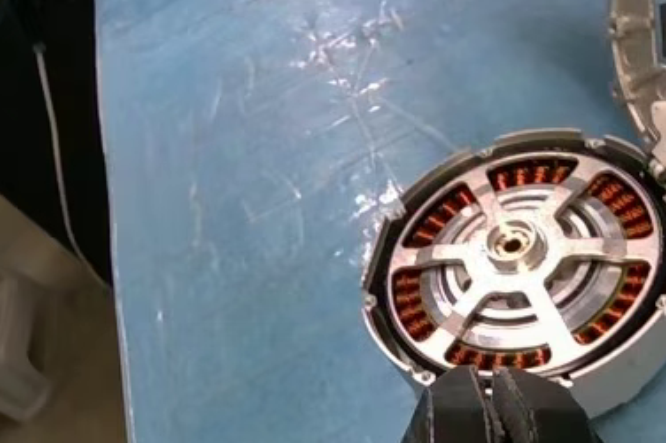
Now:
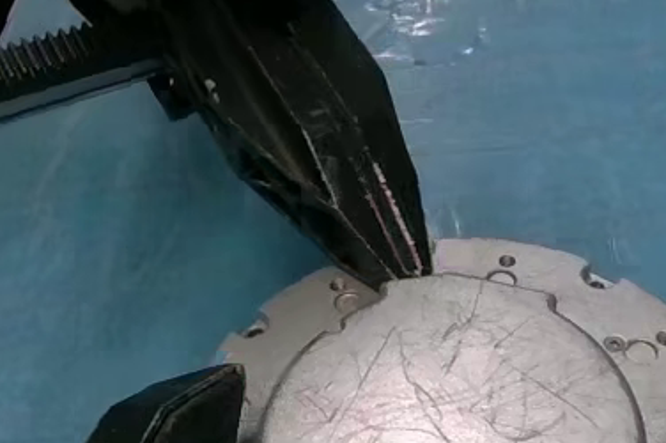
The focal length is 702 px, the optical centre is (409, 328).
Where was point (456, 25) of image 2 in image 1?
[421, 27]
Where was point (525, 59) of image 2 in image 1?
[479, 30]
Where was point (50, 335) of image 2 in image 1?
[254, 314]
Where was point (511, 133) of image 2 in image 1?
[491, 81]
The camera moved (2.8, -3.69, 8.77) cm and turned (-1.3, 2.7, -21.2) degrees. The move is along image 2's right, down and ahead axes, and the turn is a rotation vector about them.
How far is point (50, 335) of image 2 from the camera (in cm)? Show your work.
Match in image 1: (254, 314)
Lens distortion: small
Corrected for the turn = (254, 314) rotated by (1.3, -2.7, 21.2) degrees = (238, 236)
Disparity in x = 238 - 50 = 188 px
Pixels from centre = 238 - 409 = -171 px
Depth = (focal length · move right - pixels from centre · move ahead) / disparity = (702 · 2.8 - (-171) · 8.77) / 188 = (1965.6 - (-1499.67)) / 188 = 3465.27 / 188 = 18.4 cm
